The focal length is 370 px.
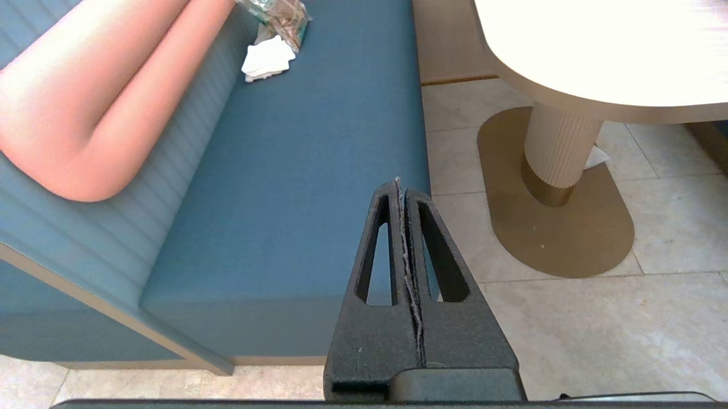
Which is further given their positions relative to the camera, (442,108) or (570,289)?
(442,108)

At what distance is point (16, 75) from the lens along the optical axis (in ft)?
1.708

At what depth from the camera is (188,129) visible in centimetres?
88.5

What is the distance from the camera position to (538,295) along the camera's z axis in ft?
3.160

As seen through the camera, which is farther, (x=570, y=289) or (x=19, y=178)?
(x=570, y=289)

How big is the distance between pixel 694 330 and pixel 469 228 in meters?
0.566

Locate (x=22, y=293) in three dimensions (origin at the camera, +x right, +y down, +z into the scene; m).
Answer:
(-0.670, 0.165, 0.722)

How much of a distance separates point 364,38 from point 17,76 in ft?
2.724

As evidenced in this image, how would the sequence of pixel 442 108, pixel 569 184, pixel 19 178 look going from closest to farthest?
pixel 19 178
pixel 569 184
pixel 442 108

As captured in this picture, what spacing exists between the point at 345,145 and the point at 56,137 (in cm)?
50.4

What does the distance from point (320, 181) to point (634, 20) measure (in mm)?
559

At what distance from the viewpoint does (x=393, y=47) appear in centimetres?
104.7

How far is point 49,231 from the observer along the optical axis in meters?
0.579

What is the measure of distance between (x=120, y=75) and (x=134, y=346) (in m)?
0.602

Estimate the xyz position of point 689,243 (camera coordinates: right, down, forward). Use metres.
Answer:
(0.859, 0.090, 0.970)

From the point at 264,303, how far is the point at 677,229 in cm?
109.2

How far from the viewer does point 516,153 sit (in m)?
1.273

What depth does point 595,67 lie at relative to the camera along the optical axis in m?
0.392

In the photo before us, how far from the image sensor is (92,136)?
1.994 feet

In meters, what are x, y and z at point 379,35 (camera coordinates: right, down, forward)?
(0.046, -0.523, 1.105)

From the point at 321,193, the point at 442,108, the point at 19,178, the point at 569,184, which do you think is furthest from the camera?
the point at 442,108

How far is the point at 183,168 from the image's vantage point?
85.7 cm
